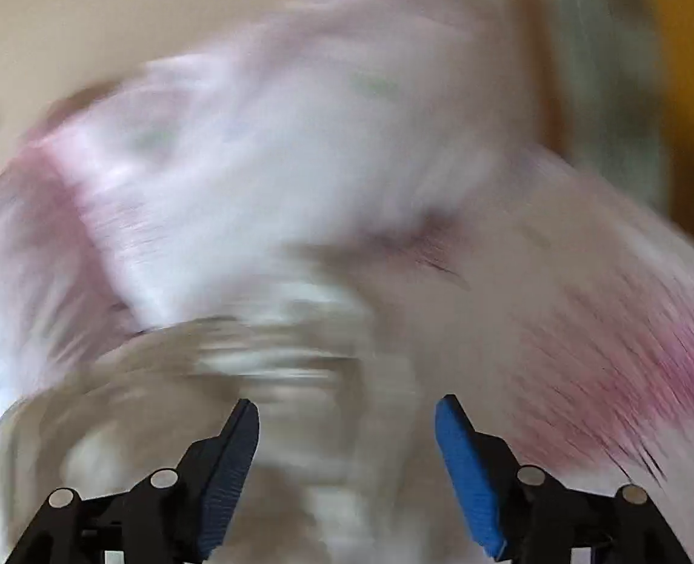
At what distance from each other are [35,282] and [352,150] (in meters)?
0.49

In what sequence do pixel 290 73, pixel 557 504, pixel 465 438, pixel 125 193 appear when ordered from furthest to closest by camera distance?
pixel 125 193 → pixel 290 73 → pixel 465 438 → pixel 557 504

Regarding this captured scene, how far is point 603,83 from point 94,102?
1.25 metres

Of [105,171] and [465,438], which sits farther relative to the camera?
[105,171]

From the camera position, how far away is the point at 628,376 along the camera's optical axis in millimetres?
219

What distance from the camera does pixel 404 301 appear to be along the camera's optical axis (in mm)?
371

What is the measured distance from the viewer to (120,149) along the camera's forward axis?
359 millimetres

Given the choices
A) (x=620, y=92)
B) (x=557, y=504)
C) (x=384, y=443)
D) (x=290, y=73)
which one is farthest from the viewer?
(x=620, y=92)

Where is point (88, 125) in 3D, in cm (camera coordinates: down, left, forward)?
(-19.6, 30.9, 34.0)

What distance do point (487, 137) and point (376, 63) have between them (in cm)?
17.3

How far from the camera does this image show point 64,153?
0.39 metres

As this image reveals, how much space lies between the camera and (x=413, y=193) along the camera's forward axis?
16.30 inches

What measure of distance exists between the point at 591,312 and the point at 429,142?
243 mm

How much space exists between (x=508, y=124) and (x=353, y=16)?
0.27 metres

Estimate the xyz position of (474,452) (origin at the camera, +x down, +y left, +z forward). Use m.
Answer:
(0.043, -0.033, 0.083)

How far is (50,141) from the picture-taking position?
36.4cm

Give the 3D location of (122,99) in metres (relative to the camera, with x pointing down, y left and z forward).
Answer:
(-0.217, 0.258, 0.337)

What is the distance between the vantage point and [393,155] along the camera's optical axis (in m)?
0.38

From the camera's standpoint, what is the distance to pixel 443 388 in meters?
0.28

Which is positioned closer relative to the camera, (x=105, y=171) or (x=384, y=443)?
(x=384, y=443)

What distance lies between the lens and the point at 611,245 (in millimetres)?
325

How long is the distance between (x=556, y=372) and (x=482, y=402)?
0.211 feet

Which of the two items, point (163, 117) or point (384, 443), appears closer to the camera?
point (384, 443)
